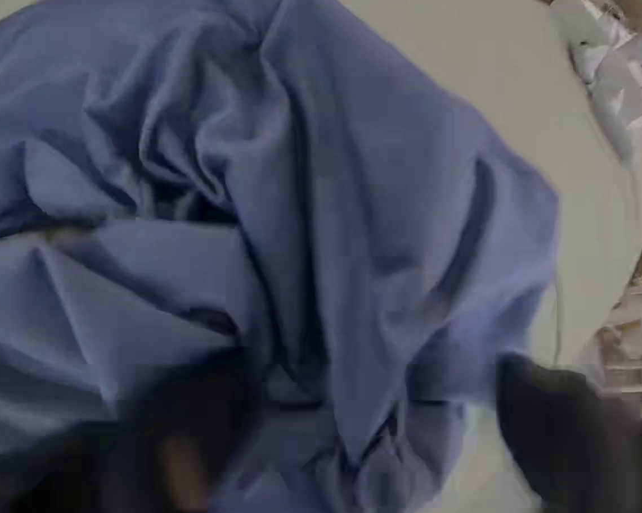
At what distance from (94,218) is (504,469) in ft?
0.86

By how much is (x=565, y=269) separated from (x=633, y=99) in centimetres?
40.8

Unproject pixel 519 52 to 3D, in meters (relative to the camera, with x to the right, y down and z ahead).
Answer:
(0.210, -0.221, 0.252)

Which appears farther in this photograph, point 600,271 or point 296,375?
point 600,271

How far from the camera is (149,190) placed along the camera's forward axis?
12.2 centimetres

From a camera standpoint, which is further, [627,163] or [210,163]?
[627,163]

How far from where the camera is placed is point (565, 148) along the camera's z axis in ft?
0.77

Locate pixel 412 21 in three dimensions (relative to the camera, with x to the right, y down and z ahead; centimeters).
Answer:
(6.8, -18.8, 20.2)

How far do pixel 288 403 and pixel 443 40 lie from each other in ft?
0.90

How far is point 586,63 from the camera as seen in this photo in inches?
12.05

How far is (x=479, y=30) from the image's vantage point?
23.3 centimetres

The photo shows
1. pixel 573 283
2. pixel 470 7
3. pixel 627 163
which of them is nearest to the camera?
pixel 573 283

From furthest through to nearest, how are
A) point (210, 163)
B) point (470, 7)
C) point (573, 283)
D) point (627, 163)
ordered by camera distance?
point (627, 163), point (470, 7), point (573, 283), point (210, 163)

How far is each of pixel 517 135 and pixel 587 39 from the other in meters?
0.43

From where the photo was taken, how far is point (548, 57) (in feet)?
0.92

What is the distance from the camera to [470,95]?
20.1cm

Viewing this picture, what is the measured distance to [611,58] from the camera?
11.73 inches

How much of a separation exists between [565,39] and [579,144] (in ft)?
0.96

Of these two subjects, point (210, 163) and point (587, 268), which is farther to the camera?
point (587, 268)

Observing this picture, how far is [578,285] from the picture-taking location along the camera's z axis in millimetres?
200

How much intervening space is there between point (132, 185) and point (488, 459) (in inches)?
9.31

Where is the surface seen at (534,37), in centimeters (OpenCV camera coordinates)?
(27.0, -28.4, 28.3)

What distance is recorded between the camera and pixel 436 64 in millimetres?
197
